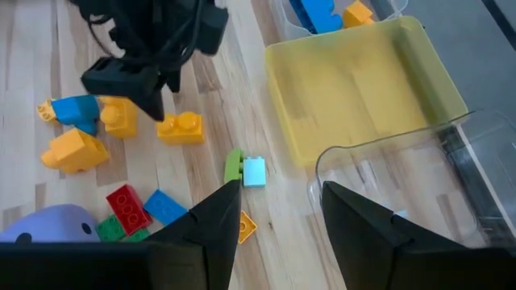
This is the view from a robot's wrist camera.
Query: Tell me if the tool tip is pointed at the green-and-blue brick at x=245, y=171 with no more than 5 cm of miss.
Result: no
Query: What forward advance puts the fingertips level with the green-and-blue brick at x=245, y=171? (in cm) Just the number.
Result: 24.5
